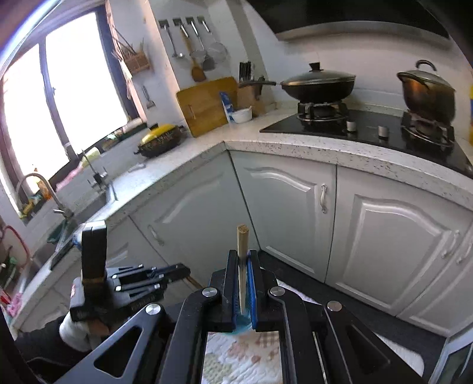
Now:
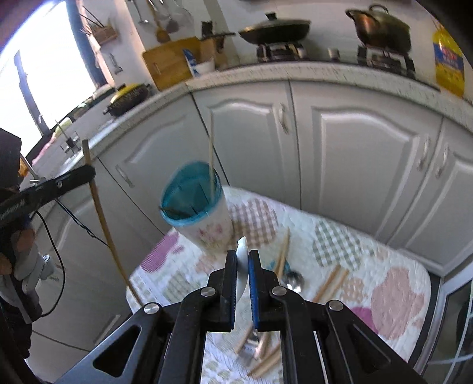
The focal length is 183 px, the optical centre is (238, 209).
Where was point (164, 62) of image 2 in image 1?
[199, 105]
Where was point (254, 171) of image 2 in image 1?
[285, 236]
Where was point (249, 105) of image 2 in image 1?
[290, 178]
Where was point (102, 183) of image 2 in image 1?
[133, 240]
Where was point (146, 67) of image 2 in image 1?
[180, 108]
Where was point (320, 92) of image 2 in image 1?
[366, 181]
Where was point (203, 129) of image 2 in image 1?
[238, 188]
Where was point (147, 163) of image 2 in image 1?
[180, 223]
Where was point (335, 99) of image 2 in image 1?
[380, 190]
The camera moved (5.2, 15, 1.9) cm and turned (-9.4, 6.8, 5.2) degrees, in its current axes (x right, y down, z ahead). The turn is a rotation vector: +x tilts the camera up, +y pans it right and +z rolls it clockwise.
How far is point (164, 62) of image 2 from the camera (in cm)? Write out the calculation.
Same point in image 1: (199, 105)
Lens distortion: too large to triangulate
Depth by eye ≈ 69.1 cm
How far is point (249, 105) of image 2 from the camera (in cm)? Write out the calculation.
Same point in image 1: (290, 178)
Lens distortion: too large to triangulate
Depth by eye ≈ 55.3 cm
